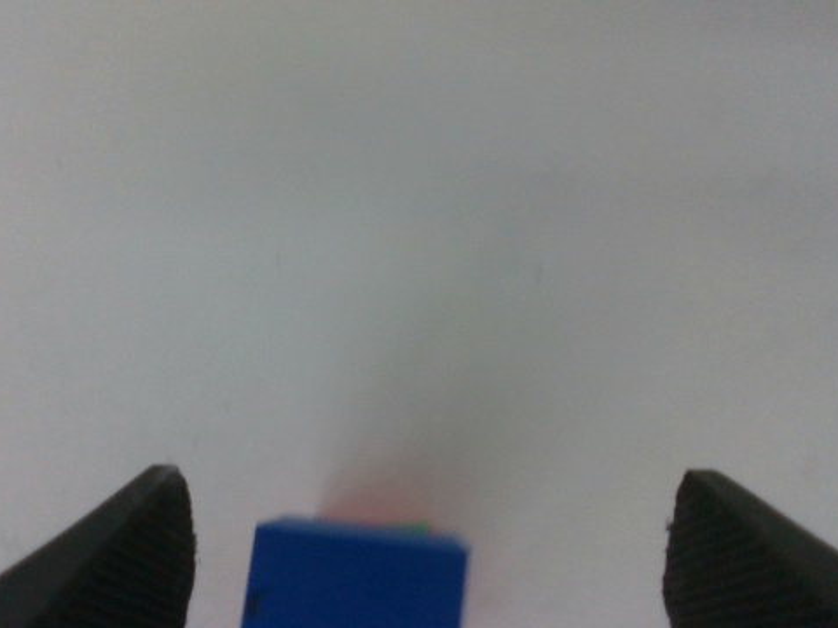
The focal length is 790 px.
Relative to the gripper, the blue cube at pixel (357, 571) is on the left.
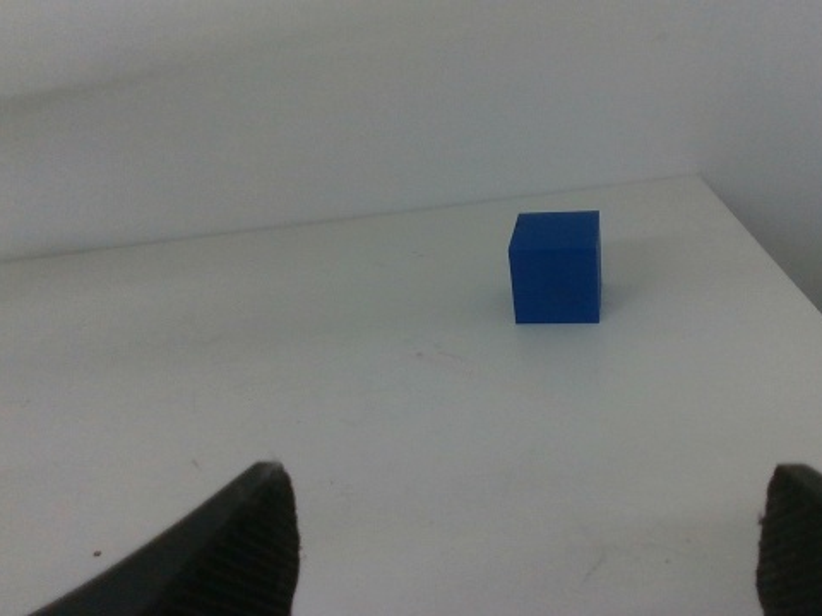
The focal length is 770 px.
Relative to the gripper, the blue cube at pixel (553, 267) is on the right.
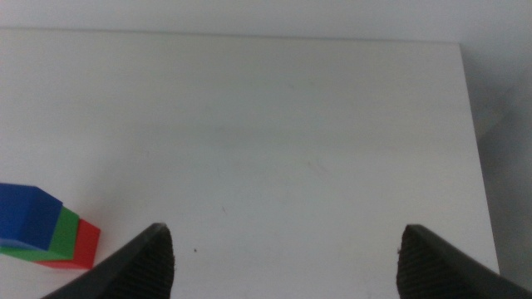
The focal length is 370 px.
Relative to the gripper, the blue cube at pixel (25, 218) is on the left.
